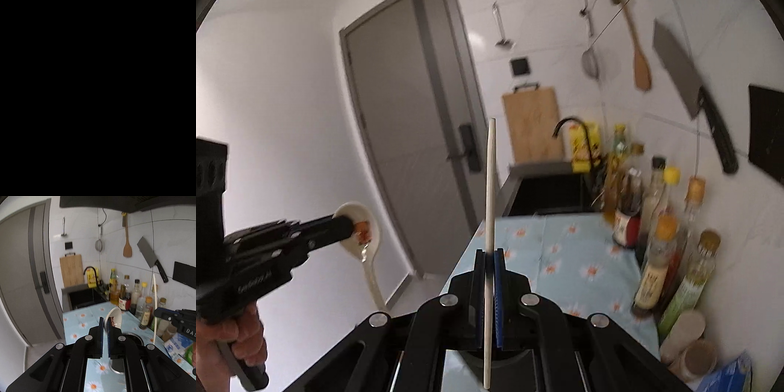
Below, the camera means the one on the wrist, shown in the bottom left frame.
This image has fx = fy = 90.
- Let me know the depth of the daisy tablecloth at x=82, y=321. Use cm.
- Roughly 61 centimetres.
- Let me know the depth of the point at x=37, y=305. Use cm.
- Roughly 108 centimetres.
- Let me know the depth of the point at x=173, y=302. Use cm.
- Roughly 36 centimetres.
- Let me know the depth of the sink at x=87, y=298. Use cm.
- Roughly 118 centimetres.
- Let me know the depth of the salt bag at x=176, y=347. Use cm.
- Roughly 27 centimetres.
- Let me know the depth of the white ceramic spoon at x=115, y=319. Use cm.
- Roughly 16 centimetres.
